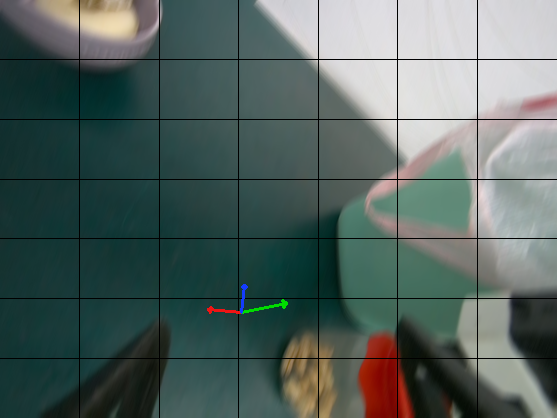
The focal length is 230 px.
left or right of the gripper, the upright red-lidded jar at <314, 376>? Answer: right
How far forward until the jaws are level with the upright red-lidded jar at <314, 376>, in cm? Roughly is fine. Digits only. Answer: 7
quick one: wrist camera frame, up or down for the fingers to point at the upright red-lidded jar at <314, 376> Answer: down
